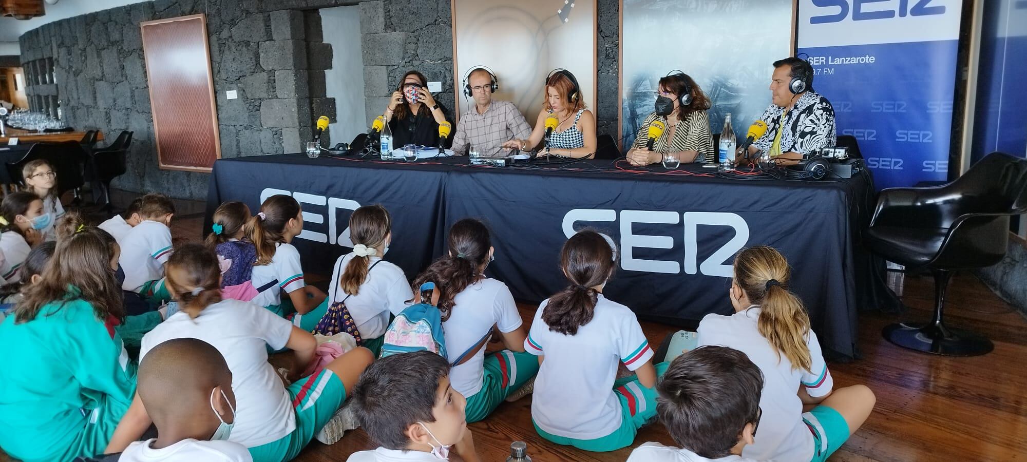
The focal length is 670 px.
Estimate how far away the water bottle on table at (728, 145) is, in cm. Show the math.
Opposite edges: (727, 113), (727, 171)
Real span ≈ 26.0 cm
Span in pixels = 171 - 113 = 58 px
Distance from the camera = focal length · real span / span in pixels = 670 · 26.0 / 58 = 300.3 cm
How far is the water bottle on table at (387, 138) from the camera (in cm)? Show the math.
Opposite edges: (387, 121), (386, 159)
Real span ≈ 22.4 cm
Span in pixels = √((387 - 386)² + (159 - 121)²) = 38 px
Distance from the camera = focal length · real span / span in pixels = 670 · 22.4 / 38 = 394.9 cm
